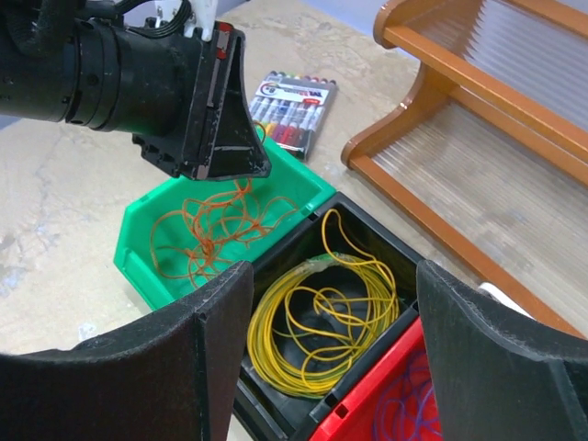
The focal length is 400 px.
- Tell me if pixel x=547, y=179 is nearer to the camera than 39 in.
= yes
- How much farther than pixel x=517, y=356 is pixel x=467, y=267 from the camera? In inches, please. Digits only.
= 12
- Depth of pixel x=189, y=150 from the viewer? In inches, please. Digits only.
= 10
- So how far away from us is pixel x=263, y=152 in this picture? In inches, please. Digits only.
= 13
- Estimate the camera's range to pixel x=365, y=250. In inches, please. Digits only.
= 14
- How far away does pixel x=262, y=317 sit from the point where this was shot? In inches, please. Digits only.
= 13
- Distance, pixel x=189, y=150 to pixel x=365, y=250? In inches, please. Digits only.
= 7
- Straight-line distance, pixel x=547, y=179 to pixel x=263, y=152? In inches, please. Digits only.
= 13
